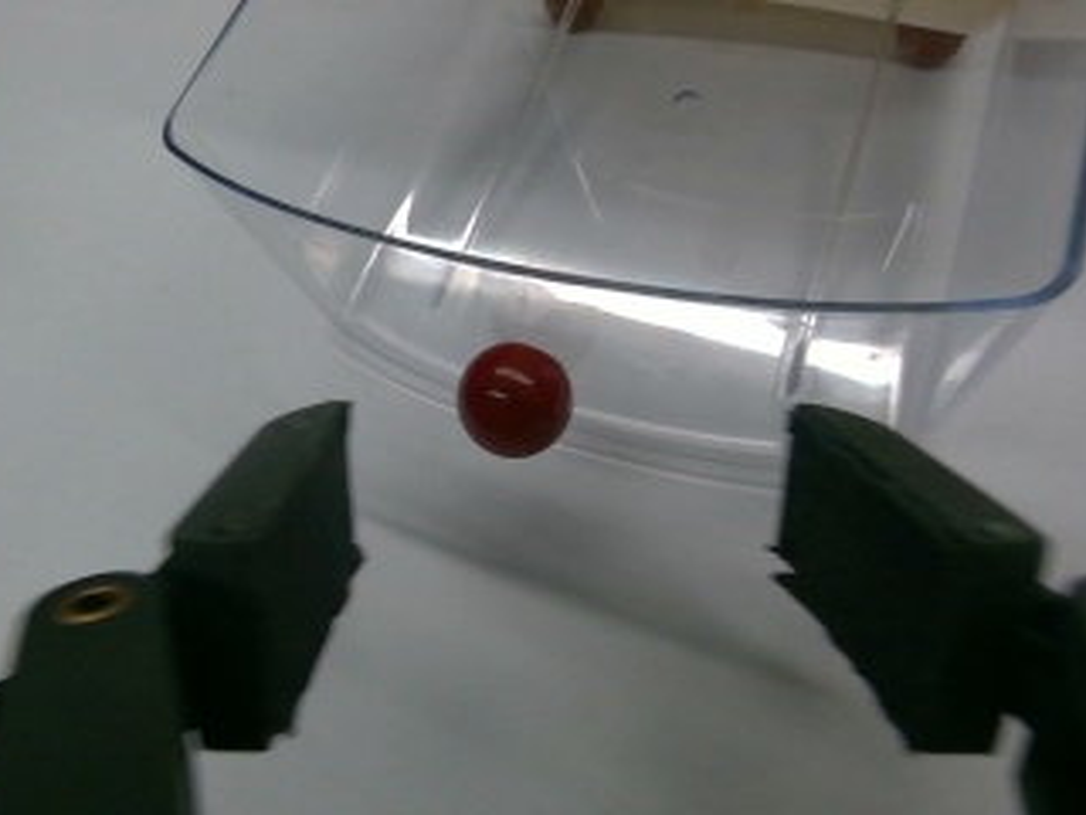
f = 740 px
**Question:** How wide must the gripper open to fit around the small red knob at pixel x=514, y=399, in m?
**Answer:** 0.016 metres.

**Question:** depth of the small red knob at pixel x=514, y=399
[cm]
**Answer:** 10.7 centimetres.

